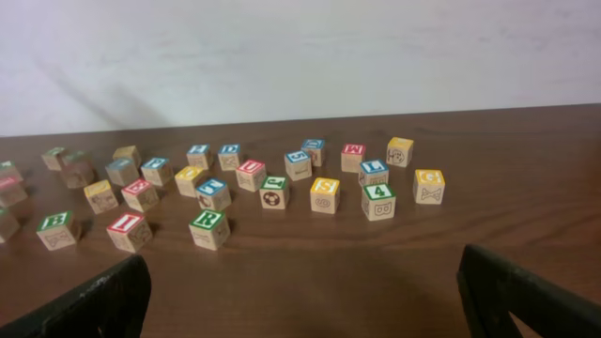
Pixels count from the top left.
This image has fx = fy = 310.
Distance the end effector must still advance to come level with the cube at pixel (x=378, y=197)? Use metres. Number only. 0.223
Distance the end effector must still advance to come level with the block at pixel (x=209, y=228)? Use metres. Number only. 0.190
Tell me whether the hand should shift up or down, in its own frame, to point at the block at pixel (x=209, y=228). down
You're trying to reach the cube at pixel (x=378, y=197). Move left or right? right
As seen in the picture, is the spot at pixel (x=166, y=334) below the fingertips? yes
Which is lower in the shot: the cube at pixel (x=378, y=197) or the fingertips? the fingertips
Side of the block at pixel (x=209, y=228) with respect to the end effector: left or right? left
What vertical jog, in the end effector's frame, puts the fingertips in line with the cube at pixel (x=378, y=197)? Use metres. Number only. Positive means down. 0.100
